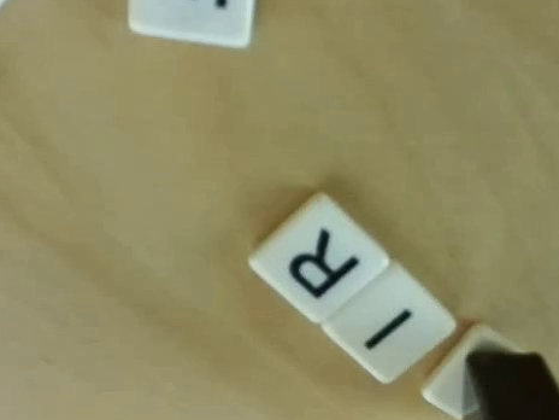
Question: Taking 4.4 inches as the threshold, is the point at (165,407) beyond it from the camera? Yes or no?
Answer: Yes.

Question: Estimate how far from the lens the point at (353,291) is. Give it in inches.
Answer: 6.3 inches.

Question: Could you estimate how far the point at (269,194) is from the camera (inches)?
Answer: 6.2 inches.

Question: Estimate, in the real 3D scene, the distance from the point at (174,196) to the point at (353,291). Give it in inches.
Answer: 1.4 inches.

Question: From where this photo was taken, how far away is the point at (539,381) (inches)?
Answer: 5.8 inches.

